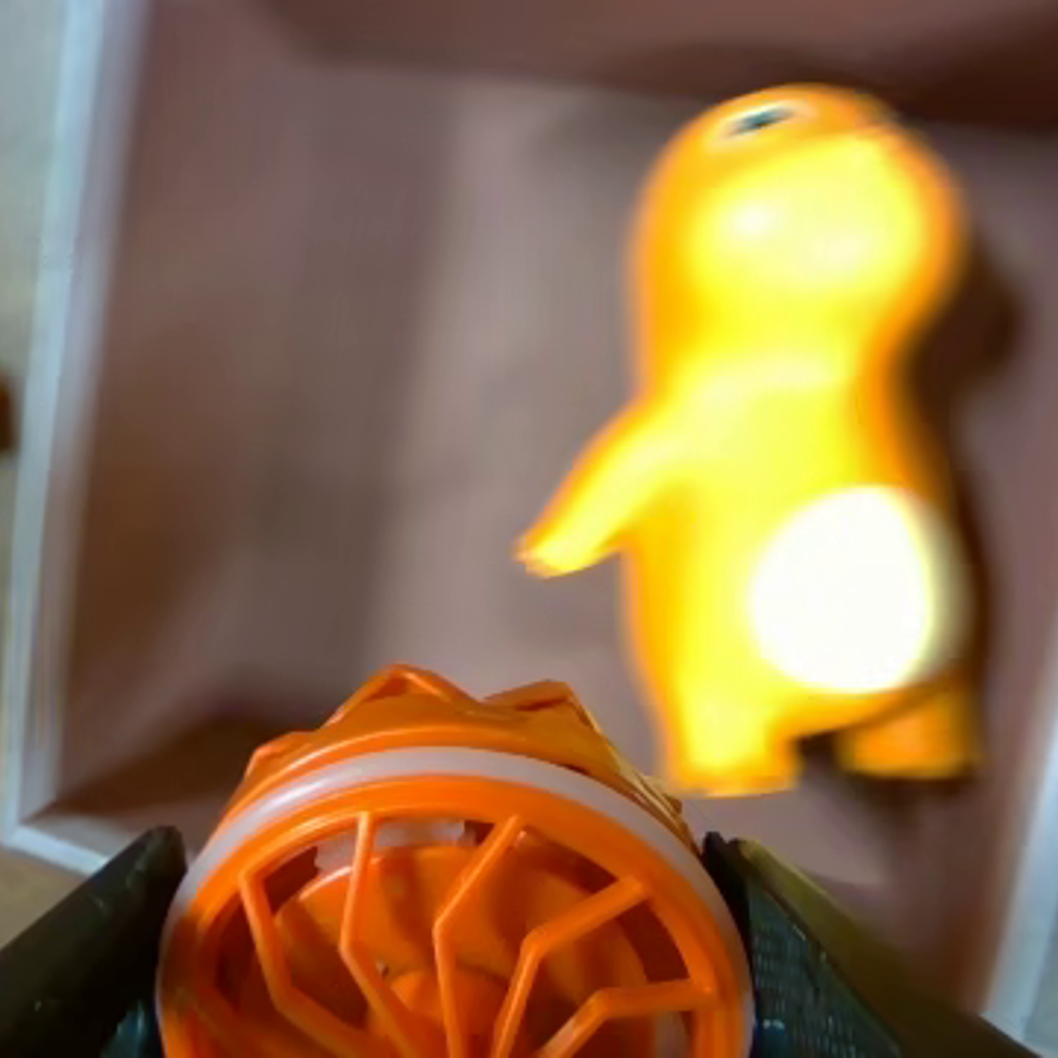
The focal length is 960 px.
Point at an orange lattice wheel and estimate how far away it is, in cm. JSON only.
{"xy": [451, 900], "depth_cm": 7.8}
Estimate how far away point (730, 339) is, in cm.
18.5
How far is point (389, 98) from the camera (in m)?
0.255
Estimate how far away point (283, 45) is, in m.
0.236
